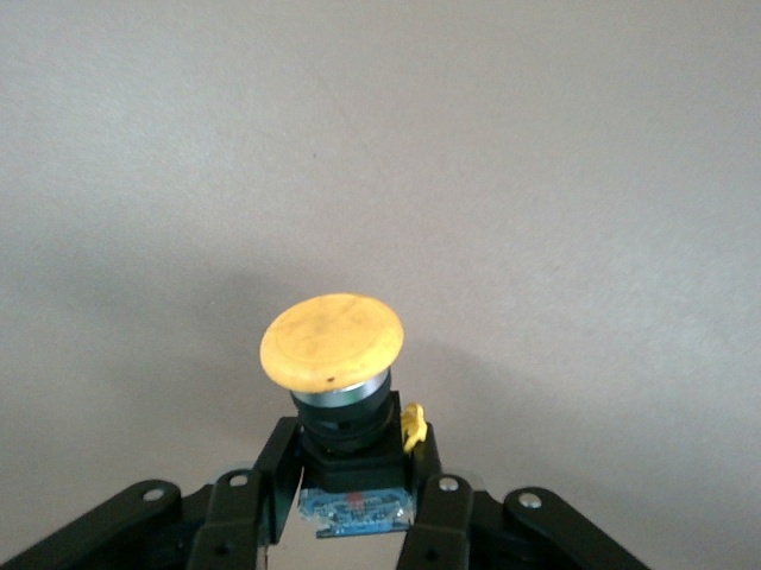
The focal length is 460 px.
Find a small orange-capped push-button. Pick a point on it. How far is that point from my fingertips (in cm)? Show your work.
Where the fingertips would meet: pixel (355, 464), depth ≈ 16.4 cm
Small orange-capped push-button: pixel (334, 341), depth ≈ 11.8 cm
Ahead = object depth − fingertip depth = 11.8 − 16.4 = -4.6 cm
Right of the fingertips ≈ -0.2 cm
Down from the fingertips ≈ -4.9 cm
Straight-line distance = √(ahead² + right² + down²) = √((-4.6)² + (-0.2)² + (-4.9)²) = 6.7 cm
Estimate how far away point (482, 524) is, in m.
0.108
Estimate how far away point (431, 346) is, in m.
0.220
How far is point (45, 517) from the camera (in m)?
0.227
